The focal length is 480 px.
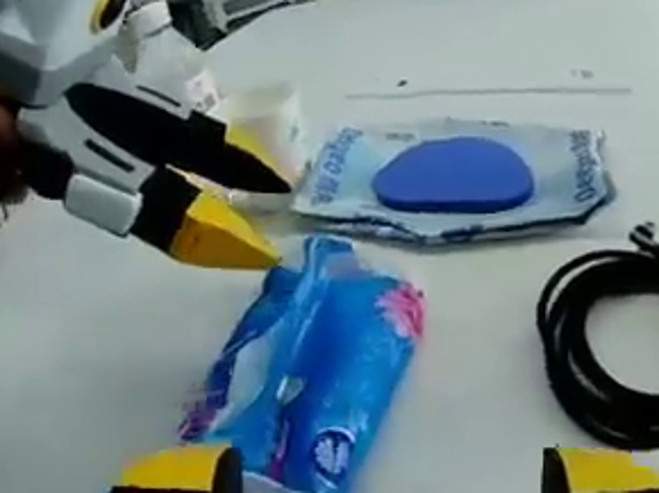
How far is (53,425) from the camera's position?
10.63 inches

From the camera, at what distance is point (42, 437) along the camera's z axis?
10.40 inches

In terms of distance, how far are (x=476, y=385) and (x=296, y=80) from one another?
49.7 centimetres

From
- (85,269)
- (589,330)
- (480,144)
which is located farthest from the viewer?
(85,269)

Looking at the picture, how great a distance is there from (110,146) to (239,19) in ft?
9.574

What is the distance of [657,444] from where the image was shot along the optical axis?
0.158 m

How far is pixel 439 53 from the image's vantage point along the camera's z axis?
1.827ft

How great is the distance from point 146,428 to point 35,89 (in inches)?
7.45

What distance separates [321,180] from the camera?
35.2cm

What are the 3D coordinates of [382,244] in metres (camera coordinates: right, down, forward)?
(0.035, -0.001, 0.314)

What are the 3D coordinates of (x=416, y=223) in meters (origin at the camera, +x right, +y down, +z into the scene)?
(0.057, -0.015, 0.310)

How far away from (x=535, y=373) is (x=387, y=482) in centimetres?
8.7

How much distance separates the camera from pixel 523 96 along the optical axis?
16.43 inches

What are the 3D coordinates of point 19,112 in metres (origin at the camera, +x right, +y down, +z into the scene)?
(-0.141, -0.058, 0.178)

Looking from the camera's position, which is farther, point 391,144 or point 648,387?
point 391,144

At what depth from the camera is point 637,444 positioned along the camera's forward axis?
0.532 feet

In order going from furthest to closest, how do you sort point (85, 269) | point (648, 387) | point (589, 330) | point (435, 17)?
point (435, 17) → point (85, 269) → point (589, 330) → point (648, 387)

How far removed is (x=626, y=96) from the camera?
37.5 cm

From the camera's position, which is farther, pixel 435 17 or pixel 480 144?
pixel 435 17

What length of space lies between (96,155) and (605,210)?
29.3 cm

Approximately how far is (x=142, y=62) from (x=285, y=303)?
0.236 m

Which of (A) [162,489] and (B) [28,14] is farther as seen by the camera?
(B) [28,14]

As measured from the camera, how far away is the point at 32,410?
286 mm
